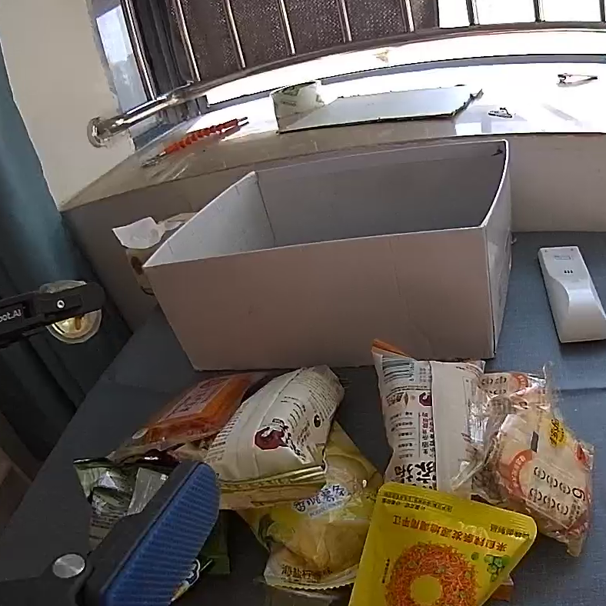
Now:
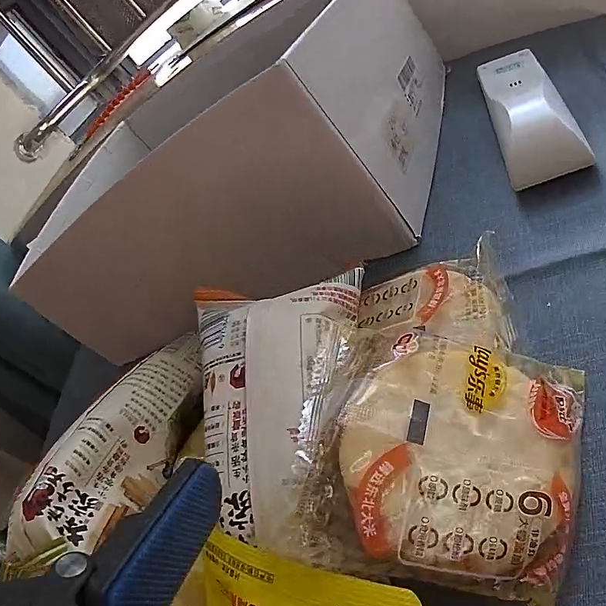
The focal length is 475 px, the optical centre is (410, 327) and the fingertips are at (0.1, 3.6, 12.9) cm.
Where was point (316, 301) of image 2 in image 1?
[469, 372]
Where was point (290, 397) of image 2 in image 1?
[460, 417]
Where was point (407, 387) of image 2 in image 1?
[529, 426]
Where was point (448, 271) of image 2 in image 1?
[526, 377]
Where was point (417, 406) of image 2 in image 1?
[534, 435]
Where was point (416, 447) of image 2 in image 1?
[534, 453]
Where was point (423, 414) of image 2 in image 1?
[536, 439]
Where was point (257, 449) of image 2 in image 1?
[441, 440]
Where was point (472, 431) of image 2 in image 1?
[552, 454]
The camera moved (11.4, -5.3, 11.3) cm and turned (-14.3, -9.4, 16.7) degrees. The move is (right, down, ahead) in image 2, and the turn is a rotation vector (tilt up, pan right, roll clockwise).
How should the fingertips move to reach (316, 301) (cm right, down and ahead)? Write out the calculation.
Same point in image 1: (469, 372)
Lens distortion: small
With the camera's turn undone = (469, 372) rotated by (14.3, 9.4, -16.7) degrees = (544, 222)
Disparity in x = 544 − 316 = 228 px
Pixels from centre = 544 − 410 = 134 px
Depth = (focal length × move right − pixels from centre × move ahead) ÷ disparity = (475 × 11.4 − 134 × 11.3) ÷ 228 = (5415 − 1514.2) ÷ 228 = 3900.8 ÷ 228 = 17.1 cm
Right of the camera = (x − centre x) × depth ÷ focal length = (316 − 410) × 17.1 ÷ 475 = -3.4 cm
Down from the camera = (y − centre y) × depth ÷ focal length = (301 − 327) × 17.1 ÷ 475 = -0.9 cm
Offset = (right, down, depth) − fingertips = (-3.4, -0.9, 17.1) − (0.1, 3.6, 12.9) = (-3.5, -4.5, 4.2) cm
Would closing now pinch that exact spot? no
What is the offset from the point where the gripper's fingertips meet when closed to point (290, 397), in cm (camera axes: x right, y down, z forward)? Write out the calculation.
Same point in image 1: (460, 417)
Lens distortion: small
With the camera's turn undone = (460, 417) rotated by (14.3, 9.4, -16.7) degrees = (546, 270)
Disparity in x = 546 − 290 = 256 px
Pixels from centre = 546 − 410 = 136 px
Depth = (focal length × move right − pixels from centre × move ahead) ÷ disparity = (475 × 11.4 − 136 × 11.3) ÷ 256 = (5415 − 1536.8) ÷ 256 = 3878.2 ÷ 256 = 15.1 cm
Right of the camera ≈ -4.0 cm
Down from the camera ≈ 2.3 cm
Offset = (right, down, depth) − fingertips = (-4.0, 2.3, 15.1) − (0.1, 3.6, 12.9) = (-4.1, -1.3, 2.2) cm
Would closing now pinch that exact spot? no
